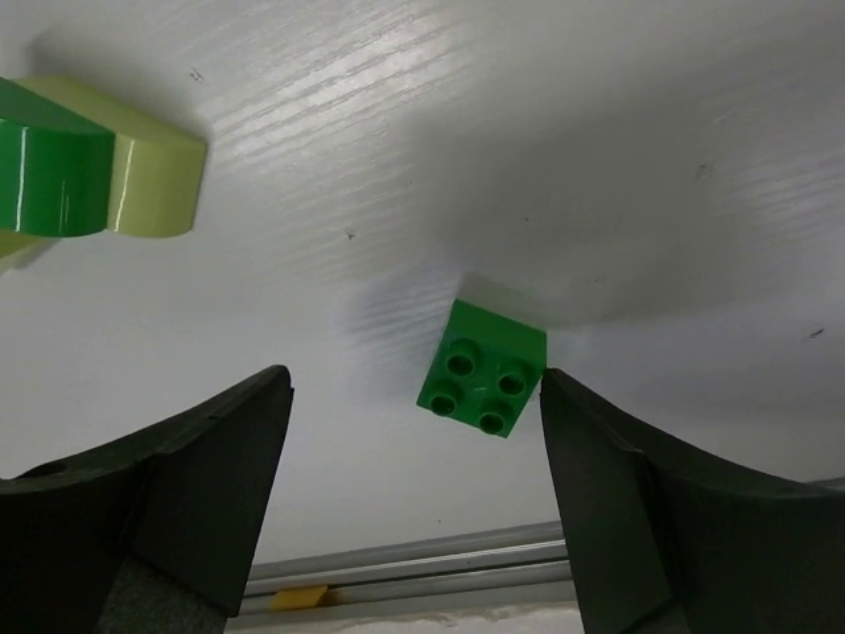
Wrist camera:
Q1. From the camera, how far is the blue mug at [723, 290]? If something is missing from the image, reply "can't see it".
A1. can't see it

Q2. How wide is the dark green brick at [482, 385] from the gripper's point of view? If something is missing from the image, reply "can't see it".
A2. 3.1 centimetres

